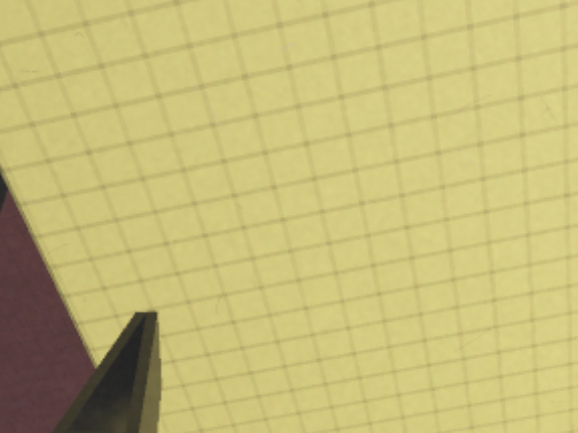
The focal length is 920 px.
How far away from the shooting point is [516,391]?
0.315 meters

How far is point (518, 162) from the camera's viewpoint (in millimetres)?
261

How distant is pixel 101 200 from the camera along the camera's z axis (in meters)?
0.261

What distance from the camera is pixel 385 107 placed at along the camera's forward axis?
249mm

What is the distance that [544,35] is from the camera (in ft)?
0.787

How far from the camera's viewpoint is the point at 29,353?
1.275m
